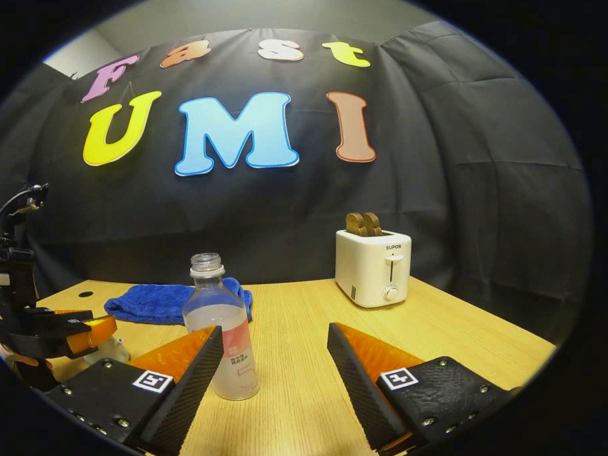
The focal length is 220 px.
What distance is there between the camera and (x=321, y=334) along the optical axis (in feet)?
1.076

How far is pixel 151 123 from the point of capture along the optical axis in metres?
0.484

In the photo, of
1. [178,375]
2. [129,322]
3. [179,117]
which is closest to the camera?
[178,375]

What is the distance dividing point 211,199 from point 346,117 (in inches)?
20.89

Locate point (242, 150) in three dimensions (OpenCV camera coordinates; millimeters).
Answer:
(-168, -254, 555)

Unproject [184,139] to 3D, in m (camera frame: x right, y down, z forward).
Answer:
(-0.344, -0.311, 0.515)

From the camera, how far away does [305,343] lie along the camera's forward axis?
0.299m

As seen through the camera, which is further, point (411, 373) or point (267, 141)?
point (267, 141)

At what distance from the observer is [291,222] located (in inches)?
23.66

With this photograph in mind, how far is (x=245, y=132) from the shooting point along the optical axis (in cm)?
55.4

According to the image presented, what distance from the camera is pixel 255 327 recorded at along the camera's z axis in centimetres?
35.5

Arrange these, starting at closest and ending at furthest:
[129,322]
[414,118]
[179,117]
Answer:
[129,322]
[179,117]
[414,118]

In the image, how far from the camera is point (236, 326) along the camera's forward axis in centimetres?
15.3

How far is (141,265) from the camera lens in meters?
0.515

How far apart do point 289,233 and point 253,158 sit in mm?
265

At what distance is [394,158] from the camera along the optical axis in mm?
669

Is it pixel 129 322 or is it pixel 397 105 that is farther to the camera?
pixel 397 105

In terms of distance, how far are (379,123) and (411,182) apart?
0.858 feet

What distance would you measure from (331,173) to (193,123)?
0.457 meters

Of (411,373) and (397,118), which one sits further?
(397,118)

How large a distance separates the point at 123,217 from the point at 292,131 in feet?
2.001

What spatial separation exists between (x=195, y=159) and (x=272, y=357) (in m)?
0.578

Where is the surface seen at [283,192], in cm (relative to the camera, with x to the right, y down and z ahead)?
(-5.5, -11.4, 59.0)
